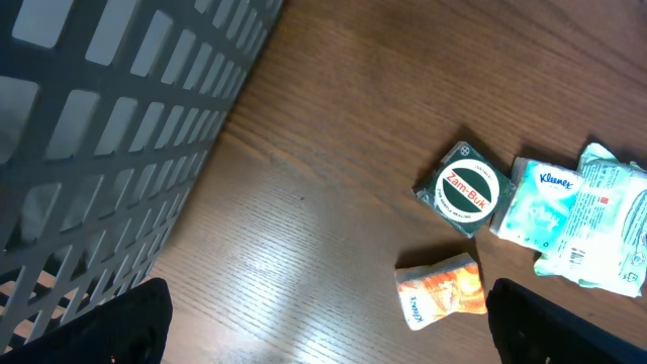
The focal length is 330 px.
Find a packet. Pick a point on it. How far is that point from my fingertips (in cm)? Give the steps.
Where the fingertips would meet: pixel (322, 299), depth ≈ 9.5 cm
Packet: pixel (439, 287), depth ≈ 28.9 cm
Ahead = object depth - fingertip depth = 28.9 - 9.5 = 19.4 cm
Right of the fingertips ≈ 10.1 cm
Down from the fingertips ≈ 5.9 cm
Total distance = √(ahead² + right² + down²) = √(19.4² + 10.1² + 5.9²) = 22.7 cm
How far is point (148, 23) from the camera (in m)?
0.128
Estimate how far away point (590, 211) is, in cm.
27.7
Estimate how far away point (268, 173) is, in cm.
32.3
